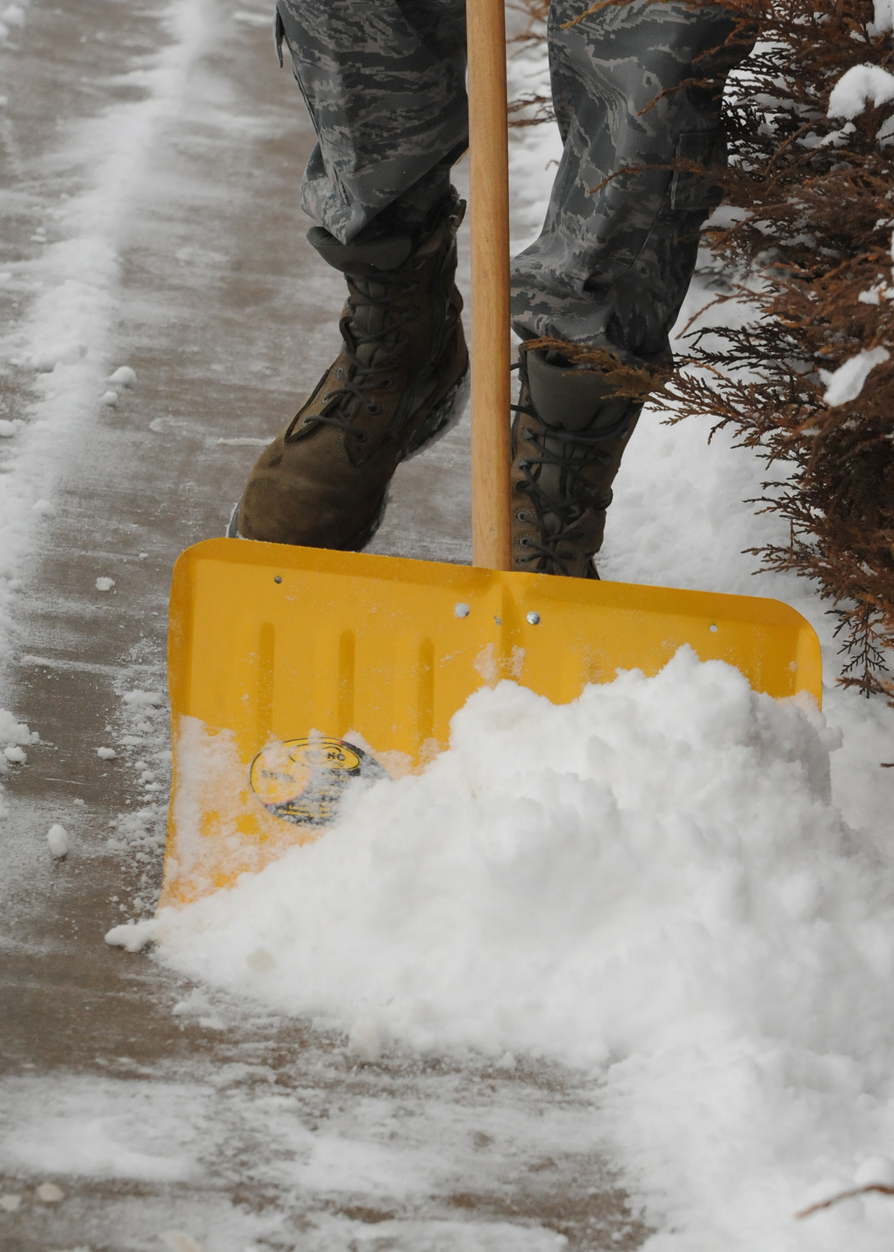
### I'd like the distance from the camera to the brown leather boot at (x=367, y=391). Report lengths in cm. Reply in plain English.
The brown leather boot at (x=367, y=391) sits 148.3 cm from the camera.

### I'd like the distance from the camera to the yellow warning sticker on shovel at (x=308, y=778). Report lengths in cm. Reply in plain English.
The yellow warning sticker on shovel at (x=308, y=778) sits 118.3 cm from the camera.

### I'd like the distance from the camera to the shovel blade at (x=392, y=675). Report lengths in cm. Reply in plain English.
The shovel blade at (x=392, y=675) sits 121.7 cm from the camera.

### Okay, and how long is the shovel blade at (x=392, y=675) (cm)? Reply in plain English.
In the real world, the longest dimension of the shovel blade at (x=392, y=675) is about 42.6 cm.

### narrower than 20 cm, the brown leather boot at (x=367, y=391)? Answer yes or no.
Yes

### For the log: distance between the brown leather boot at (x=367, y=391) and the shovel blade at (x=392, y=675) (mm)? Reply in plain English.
Measured in 3D, the distance from the brown leather boot at (x=367, y=391) to the shovel blade at (x=392, y=675) is 352 mm.

